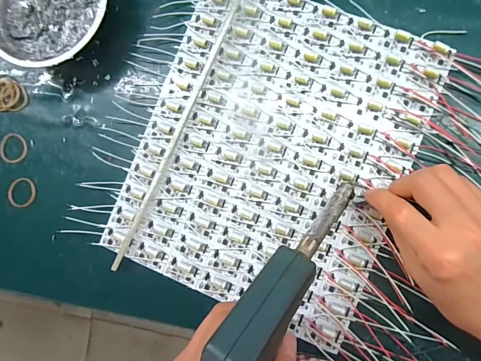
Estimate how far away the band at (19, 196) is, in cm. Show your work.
Opposite edges: (21, 177), (21, 208)
Real size ~ 3.1 cm
Size in the image = 208 - 177 = 31 px
Focal length ~ 330 px
Depth = focal length * real size / size in the image = 330 * 3.1 / 31 = 33.0 cm
